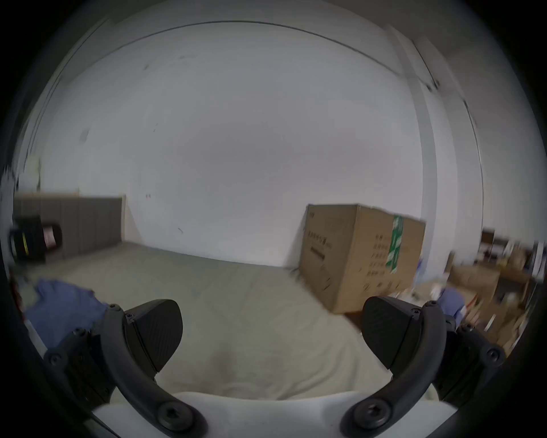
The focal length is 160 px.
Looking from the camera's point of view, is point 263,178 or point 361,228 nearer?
point 361,228

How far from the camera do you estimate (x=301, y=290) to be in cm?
82.7

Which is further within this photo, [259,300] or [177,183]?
[177,183]

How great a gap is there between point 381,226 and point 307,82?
4.581ft

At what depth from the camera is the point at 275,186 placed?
1.194 m

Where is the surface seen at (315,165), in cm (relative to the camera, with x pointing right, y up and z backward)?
(32.9, 42.9, -121.9)

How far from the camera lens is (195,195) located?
1116 mm

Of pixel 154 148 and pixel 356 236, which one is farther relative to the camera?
pixel 154 148

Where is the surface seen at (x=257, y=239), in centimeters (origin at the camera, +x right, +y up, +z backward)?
(-12.3, -15.2, -121.1)

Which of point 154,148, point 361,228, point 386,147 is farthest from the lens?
point 386,147

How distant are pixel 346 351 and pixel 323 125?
147.8cm

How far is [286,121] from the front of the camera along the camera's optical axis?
115.3 cm

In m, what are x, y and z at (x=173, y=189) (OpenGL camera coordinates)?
(-0.766, 0.232, -1.084)

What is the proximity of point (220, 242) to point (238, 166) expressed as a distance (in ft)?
1.886

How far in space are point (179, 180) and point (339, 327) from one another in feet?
4.379

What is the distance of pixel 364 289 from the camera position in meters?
0.662

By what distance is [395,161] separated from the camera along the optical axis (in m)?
1.332

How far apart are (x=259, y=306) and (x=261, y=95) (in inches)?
58.05

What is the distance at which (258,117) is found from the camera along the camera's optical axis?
112.1cm

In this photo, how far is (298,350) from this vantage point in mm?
397

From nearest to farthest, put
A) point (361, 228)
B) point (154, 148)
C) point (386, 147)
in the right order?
1. point (361, 228)
2. point (154, 148)
3. point (386, 147)

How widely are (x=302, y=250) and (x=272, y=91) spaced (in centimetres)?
134.3

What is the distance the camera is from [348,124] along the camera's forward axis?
4.014ft
